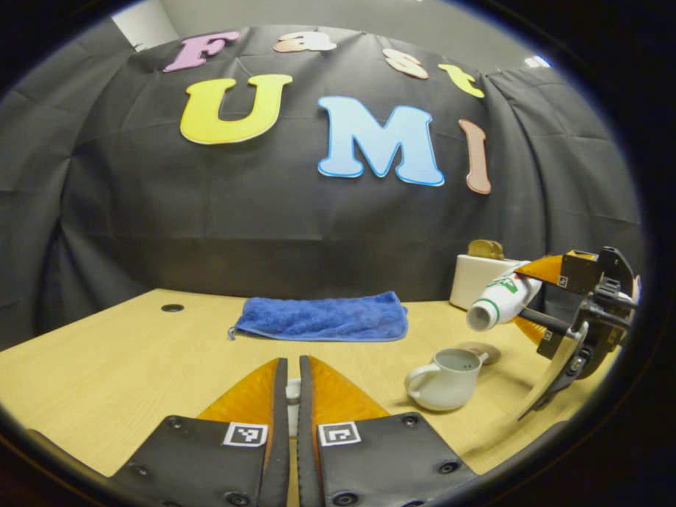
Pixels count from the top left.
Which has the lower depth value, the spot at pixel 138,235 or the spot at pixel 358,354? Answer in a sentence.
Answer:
The spot at pixel 358,354 is the nearer one.
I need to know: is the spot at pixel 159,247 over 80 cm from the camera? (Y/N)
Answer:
N
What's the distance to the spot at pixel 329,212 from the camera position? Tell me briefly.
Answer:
Looks like 61.2 cm.
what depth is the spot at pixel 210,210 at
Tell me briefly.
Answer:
53.5 cm from the camera.
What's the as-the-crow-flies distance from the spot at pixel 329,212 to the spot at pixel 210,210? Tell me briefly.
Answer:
Looks like 31.8 cm.
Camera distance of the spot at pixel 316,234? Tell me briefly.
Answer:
61.3 cm or so.
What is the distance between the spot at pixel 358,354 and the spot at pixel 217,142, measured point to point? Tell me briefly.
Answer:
About 65.7 cm.
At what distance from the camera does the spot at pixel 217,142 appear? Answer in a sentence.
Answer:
The camera is 50.1 cm from the spot at pixel 217,142.
